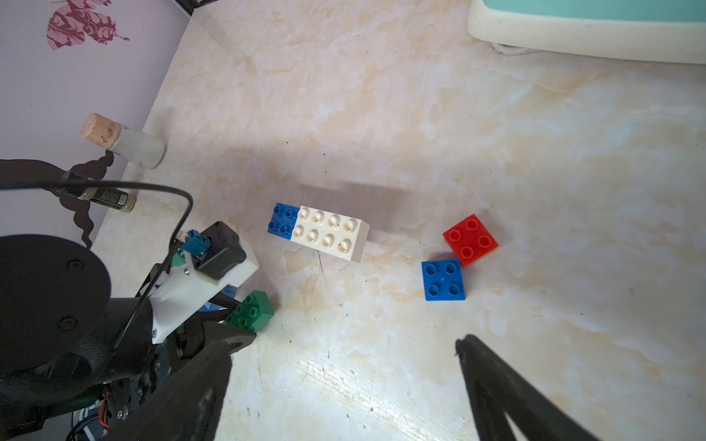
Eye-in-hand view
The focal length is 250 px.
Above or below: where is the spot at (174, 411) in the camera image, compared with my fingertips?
In the camera image, the spot at (174, 411) is below the fingertips.
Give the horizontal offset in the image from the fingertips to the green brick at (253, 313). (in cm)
It's 10.7 cm to the left.
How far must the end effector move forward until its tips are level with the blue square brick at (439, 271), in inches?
4.5 in along the approach axis.
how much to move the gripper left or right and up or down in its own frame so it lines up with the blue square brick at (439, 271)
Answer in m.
To center the blue square brick at (439, 271) on the tool axis, the gripper moves 0.083 m to the right and 0.054 m down.
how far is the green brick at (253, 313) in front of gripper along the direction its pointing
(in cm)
Roughly 14.4 cm.
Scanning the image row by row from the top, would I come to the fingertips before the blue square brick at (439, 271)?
No.
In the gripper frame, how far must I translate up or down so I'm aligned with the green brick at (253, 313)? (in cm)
The up/down offset of the green brick at (253, 313) from the tool axis, in gripper coordinates, is 13.6 cm down.
